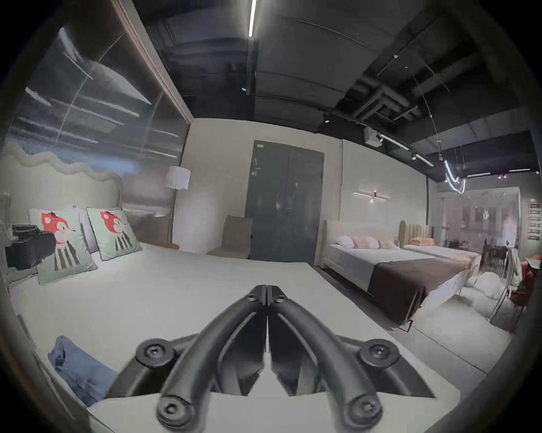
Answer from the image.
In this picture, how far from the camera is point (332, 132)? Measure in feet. 10.1 ft
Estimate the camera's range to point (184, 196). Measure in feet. 8.8 ft
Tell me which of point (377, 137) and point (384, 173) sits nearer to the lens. point (377, 137)
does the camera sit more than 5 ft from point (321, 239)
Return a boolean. true
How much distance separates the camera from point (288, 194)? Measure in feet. 9.8 ft
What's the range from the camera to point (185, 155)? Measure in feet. 8.8 ft
